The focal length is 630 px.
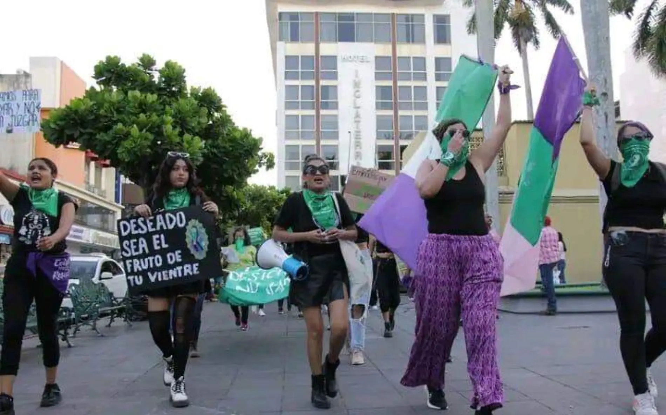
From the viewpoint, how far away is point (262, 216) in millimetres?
49844

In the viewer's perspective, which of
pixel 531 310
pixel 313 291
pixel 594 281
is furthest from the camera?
pixel 594 281

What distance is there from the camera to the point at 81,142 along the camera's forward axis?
12859 millimetres

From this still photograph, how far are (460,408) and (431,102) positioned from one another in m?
59.3

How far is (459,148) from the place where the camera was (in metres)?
4.09

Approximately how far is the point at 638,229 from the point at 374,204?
200 cm

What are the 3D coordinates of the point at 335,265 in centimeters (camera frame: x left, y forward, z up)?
(-2, 489, -45)

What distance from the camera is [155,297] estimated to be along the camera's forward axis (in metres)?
5.13

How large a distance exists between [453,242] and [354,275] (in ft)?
3.40

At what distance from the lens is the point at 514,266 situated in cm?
506

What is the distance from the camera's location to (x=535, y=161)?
16.4ft

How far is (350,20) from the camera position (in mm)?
61656

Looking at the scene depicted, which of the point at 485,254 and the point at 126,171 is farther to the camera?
the point at 126,171

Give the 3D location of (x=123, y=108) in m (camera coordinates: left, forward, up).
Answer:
(4.26, 12.92, 2.01)

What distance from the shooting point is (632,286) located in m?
4.27

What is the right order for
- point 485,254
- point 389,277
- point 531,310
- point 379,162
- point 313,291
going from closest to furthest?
point 485,254, point 313,291, point 389,277, point 531,310, point 379,162

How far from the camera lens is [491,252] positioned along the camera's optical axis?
4.08 meters

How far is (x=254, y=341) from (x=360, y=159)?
168 feet

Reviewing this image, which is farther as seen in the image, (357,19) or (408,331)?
(357,19)

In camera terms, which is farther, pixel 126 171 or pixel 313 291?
pixel 126 171

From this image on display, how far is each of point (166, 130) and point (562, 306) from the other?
8.49 meters

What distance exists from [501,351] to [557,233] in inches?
220

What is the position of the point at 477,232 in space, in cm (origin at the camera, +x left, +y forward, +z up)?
(-94, 413, -17)
